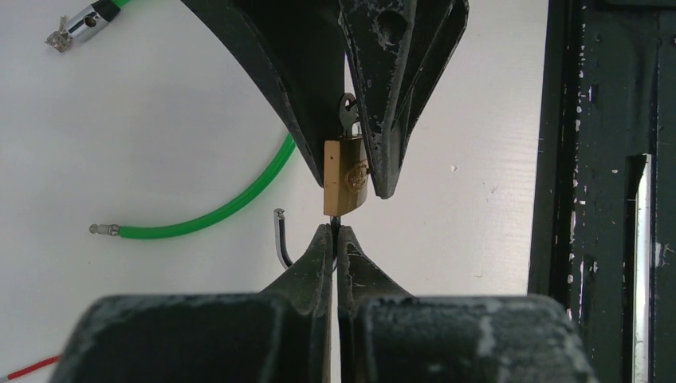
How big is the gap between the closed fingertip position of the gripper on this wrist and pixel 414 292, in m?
0.18

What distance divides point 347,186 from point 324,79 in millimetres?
44

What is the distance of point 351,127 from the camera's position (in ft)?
0.53

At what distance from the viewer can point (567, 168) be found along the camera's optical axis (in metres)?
0.30

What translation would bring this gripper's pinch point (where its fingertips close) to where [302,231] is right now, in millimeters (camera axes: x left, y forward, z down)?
(33, 169, 19)

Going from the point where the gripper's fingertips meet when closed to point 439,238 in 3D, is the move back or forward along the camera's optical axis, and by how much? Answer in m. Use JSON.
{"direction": "forward", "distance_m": 0.152}

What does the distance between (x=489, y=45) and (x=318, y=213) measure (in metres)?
0.23

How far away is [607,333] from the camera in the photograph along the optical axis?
270 mm

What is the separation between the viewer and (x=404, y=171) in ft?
1.03

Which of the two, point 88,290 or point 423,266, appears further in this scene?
point 88,290

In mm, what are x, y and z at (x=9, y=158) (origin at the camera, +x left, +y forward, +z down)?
(363, 373, -37)

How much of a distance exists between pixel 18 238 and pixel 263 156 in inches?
10.85

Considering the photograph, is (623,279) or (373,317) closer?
(373,317)

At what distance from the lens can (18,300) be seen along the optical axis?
0.34 m

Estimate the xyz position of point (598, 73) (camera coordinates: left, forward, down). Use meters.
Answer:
(-0.232, 0.304, -0.106)

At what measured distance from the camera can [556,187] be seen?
0.982 ft

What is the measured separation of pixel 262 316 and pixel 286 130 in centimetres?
31.6

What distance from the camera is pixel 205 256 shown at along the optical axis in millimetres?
327

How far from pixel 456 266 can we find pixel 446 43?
21.3cm

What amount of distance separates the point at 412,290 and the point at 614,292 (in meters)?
0.16

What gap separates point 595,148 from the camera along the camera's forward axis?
294mm

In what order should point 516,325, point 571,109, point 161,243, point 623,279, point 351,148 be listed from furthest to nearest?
point 161,243, point 571,109, point 623,279, point 351,148, point 516,325

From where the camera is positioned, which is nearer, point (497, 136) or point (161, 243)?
point (497, 136)

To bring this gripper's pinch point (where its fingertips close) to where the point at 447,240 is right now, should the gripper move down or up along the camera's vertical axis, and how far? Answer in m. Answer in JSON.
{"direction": "down", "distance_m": 0.024}

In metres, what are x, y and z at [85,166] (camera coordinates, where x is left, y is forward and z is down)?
(0.269, 0.360, -0.028)

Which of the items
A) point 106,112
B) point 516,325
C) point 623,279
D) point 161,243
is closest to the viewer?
point 516,325

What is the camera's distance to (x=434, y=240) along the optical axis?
0.30m
